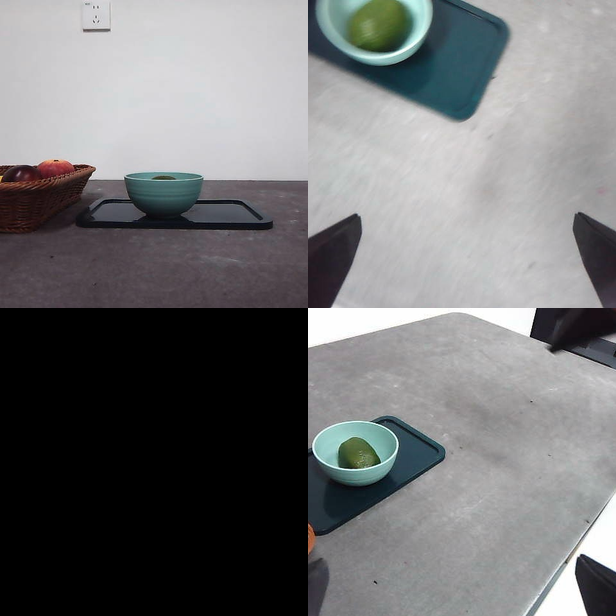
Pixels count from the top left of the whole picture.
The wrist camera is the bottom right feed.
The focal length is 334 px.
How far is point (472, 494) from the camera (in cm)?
52.3
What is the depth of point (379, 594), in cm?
38.7
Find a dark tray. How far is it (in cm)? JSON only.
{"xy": [411, 451], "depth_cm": 58.3}
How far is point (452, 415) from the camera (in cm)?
69.1
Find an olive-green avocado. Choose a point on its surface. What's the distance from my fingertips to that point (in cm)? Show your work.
Where the fingertips would meet: pixel (456, 565), depth ≈ 12.3 cm
Olive-green avocado: pixel (358, 453), depth ≈ 49.5 cm
Forward = object depth - fingertip depth = 49.5 - 12.3 = 37.2 cm
Right of the fingertips ≈ -14.2 cm
Down from the fingertips ≈ -7.7 cm
Straight-line distance = √(forward² + right² + down²) = √(37.2² + (-14.2)² + (-7.7)²) = 40.6 cm
